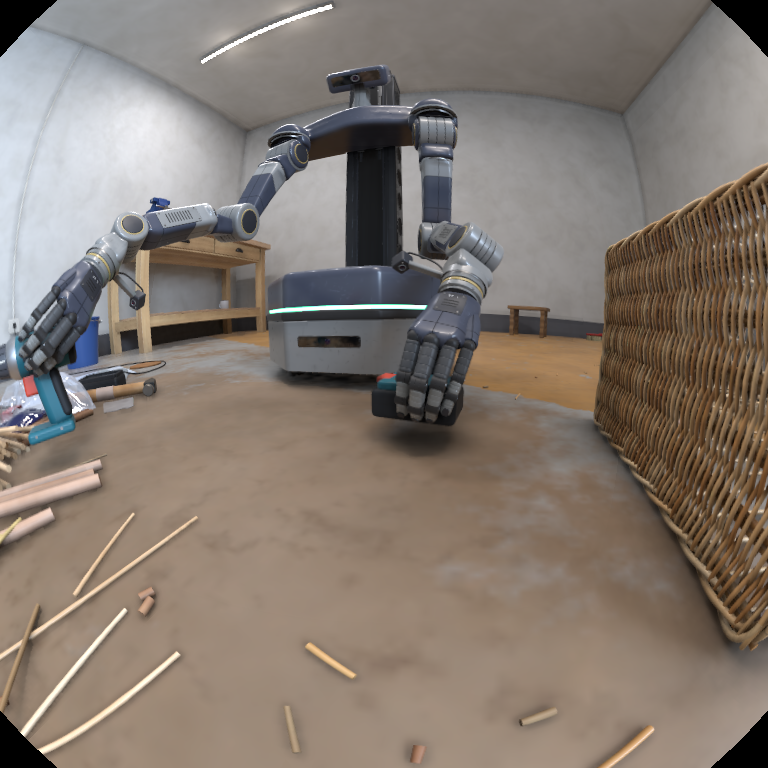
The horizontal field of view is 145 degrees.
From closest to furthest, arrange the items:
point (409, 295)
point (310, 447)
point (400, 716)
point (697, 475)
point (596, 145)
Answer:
point (400, 716), point (697, 475), point (310, 447), point (409, 295), point (596, 145)

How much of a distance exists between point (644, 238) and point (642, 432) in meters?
0.210

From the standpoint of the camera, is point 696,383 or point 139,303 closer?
point 696,383

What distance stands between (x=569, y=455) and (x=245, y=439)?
40.8 cm

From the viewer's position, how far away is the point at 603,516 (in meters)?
0.194

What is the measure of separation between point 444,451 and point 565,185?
304.7cm

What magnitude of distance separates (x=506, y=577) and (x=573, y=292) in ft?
9.372

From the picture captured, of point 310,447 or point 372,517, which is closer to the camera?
point 372,517

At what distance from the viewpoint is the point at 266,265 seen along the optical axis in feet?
9.599

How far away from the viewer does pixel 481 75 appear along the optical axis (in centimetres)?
170.1

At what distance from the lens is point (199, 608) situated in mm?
121

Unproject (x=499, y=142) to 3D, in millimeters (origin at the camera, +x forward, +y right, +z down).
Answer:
(2093, 1095, -2290)

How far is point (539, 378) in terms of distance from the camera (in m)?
0.717

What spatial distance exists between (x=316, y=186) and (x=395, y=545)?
3293mm

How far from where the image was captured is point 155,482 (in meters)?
0.243

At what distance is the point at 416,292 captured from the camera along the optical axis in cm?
60.1

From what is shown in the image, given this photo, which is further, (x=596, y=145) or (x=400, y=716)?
(x=596, y=145)

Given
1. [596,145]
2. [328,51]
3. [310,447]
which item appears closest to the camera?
[310,447]

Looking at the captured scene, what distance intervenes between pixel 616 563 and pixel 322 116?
3.884 metres

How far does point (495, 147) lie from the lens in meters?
2.119

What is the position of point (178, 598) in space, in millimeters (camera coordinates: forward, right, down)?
(123, -126, 132)

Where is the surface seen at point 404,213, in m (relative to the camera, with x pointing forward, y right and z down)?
(2.493, 0.189, -1.570)

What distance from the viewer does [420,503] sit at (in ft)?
0.800
